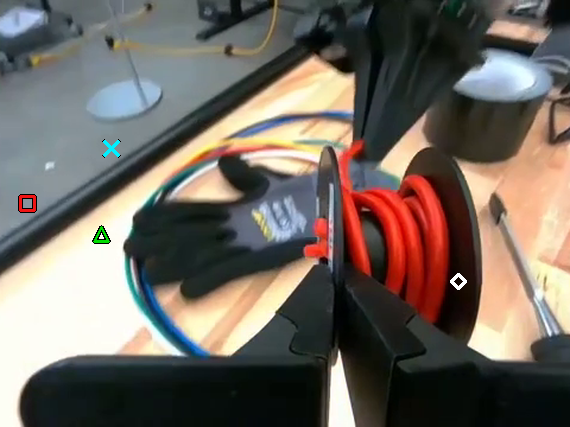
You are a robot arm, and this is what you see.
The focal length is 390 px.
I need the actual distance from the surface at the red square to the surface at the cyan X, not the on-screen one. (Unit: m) approx. 0.441 metres
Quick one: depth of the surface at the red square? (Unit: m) approx. 1.638 metres
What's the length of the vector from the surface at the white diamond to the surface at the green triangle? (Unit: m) approx. 0.334 metres
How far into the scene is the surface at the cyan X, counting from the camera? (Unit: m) approx. 1.881 metres
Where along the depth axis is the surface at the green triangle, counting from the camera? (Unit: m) approx. 0.359 metres
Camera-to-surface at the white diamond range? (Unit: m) approx. 0.108 metres
